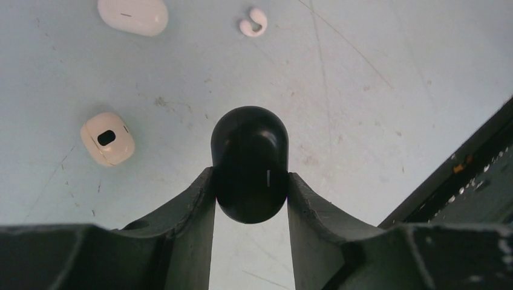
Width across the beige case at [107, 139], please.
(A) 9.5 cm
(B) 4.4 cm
(B)
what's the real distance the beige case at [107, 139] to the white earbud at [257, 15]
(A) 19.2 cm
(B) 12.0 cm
(A)
